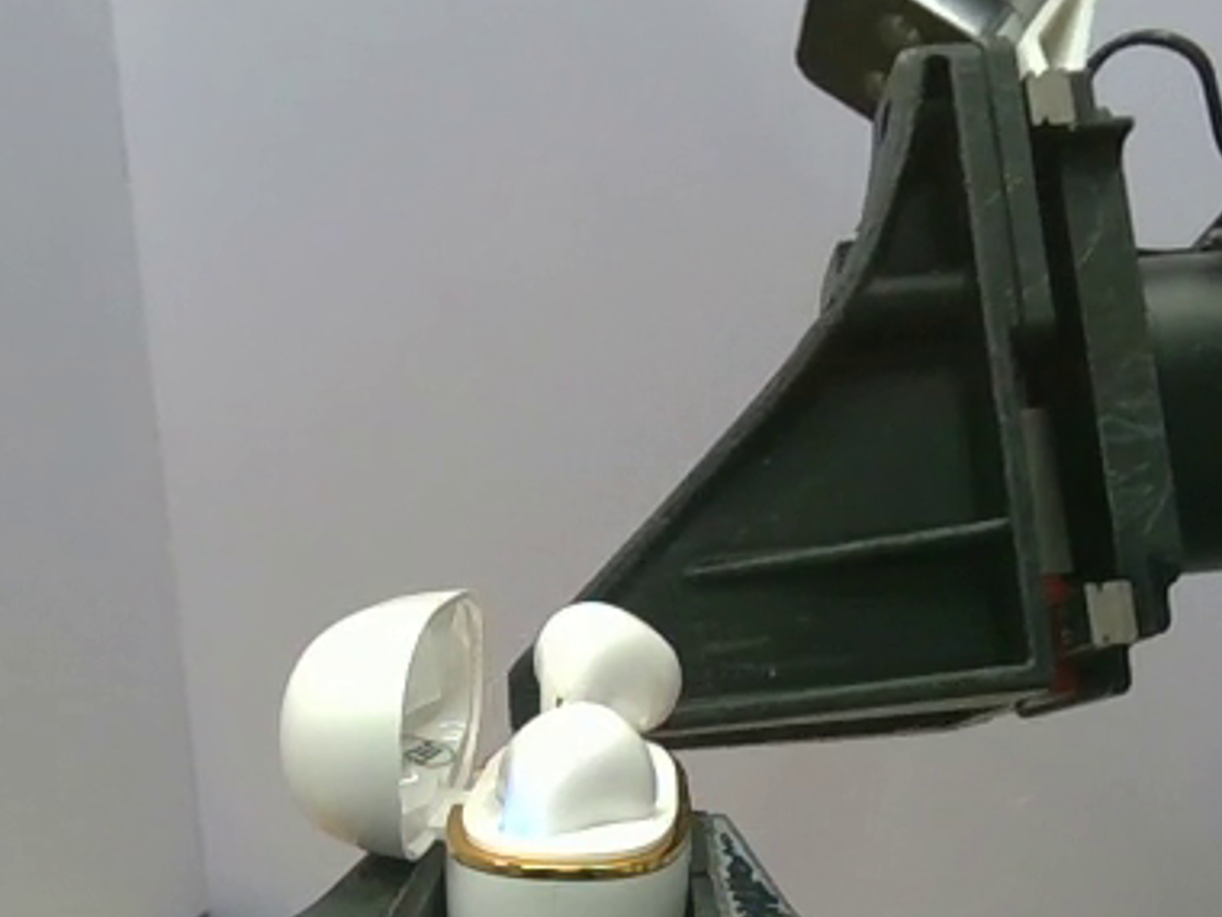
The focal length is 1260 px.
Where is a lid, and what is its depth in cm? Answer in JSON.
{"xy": [384, 696], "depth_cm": 10.9}
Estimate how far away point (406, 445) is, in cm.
75.7
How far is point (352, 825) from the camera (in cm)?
11.1
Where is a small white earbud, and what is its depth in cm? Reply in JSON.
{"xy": [606, 657], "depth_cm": 14.6}
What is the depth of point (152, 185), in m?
0.773
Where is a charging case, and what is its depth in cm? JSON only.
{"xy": [564, 915], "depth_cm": 10.6}
